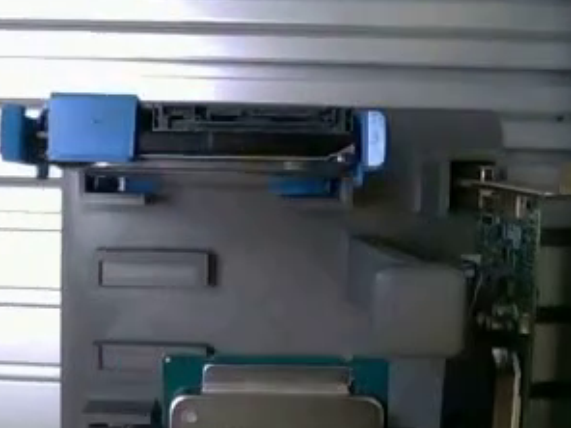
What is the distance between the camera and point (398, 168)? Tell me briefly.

Approximately 37.6 centimetres.

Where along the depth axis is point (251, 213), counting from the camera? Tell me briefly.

Roughly 37.3 centimetres.

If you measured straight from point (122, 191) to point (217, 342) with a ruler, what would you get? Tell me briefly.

Close to 8.8 centimetres.

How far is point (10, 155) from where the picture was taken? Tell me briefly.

Looks like 21.1 centimetres.

